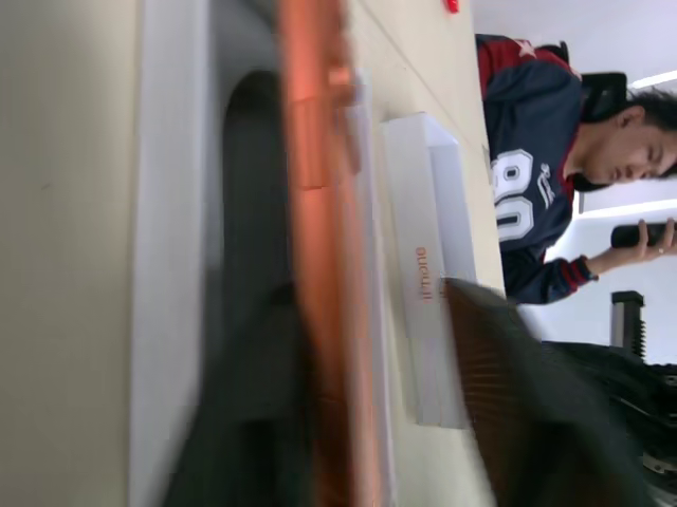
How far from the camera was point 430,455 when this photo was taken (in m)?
0.265

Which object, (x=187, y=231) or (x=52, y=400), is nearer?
(x=52, y=400)

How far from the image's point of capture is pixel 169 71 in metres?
0.105

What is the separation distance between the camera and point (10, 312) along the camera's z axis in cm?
7.0

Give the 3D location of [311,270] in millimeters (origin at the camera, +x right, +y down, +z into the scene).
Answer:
(-5, 3, 78)

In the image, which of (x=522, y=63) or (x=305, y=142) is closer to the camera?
(x=305, y=142)

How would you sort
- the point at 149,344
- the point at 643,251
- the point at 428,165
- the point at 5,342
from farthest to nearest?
the point at 643,251, the point at 428,165, the point at 149,344, the point at 5,342

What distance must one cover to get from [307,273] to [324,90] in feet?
0.125

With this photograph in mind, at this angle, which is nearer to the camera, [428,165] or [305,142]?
[305,142]

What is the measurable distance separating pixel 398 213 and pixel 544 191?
0.835m

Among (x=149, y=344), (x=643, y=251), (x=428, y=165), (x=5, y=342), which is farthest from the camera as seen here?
(x=643, y=251)

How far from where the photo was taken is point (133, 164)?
9.5 centimetres

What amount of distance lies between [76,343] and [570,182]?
3.610ft

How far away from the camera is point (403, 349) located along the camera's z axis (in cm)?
24.3

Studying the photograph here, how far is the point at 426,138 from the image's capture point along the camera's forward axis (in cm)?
23.9

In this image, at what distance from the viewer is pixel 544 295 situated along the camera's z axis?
3.196ft

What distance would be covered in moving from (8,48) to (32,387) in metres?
0.061

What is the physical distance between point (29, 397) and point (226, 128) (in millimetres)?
79

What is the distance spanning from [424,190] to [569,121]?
871 mm

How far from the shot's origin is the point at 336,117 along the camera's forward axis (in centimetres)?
8.6

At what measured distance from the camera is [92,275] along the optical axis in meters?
0.084

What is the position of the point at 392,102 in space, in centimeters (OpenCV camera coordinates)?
(3.5, -10.1, 27.4)

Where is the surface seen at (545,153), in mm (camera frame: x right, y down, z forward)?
(462, -230, 928)
